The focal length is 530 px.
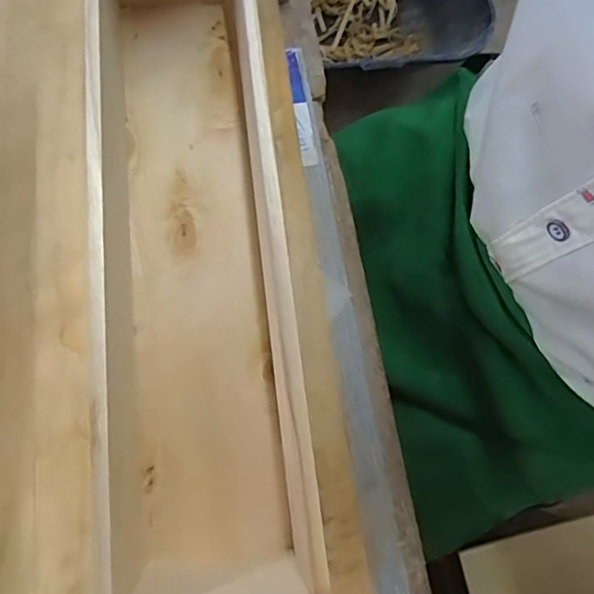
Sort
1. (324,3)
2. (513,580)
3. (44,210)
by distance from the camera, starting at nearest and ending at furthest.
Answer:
(44,210), (513,580), (324,3)

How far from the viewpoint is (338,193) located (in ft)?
1.28

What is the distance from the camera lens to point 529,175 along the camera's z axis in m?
0.28

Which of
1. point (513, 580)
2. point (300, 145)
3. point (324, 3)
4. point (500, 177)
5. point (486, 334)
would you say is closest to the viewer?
point (500, 177)

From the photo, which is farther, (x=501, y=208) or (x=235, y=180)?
(x=235, y=180)

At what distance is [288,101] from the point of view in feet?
1.26

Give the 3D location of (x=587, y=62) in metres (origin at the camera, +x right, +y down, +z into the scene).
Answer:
(0.131, -0.107, 0.232)

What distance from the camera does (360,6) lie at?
3.873ft

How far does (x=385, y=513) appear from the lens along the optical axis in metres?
0.36

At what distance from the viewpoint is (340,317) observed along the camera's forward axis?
37.0cm

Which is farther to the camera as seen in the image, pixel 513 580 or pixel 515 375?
pixel 513 580

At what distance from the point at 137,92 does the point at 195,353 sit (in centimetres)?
18.9

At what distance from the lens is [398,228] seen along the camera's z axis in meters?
0.45

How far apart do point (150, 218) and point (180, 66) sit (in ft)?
0.40

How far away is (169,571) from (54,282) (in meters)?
0.18

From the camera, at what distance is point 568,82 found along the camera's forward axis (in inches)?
9.56

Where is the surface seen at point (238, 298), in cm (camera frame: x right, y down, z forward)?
(-3.9, -0.2, 34.7)

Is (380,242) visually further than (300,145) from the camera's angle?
Yes

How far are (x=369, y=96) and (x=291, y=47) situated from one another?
35.52 inches

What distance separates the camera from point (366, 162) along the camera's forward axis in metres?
0.47

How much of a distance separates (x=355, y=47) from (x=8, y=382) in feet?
3.58

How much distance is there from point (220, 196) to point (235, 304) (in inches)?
2.98

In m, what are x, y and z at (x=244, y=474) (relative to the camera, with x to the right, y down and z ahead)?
(-0.033, 0.102, 0.331)
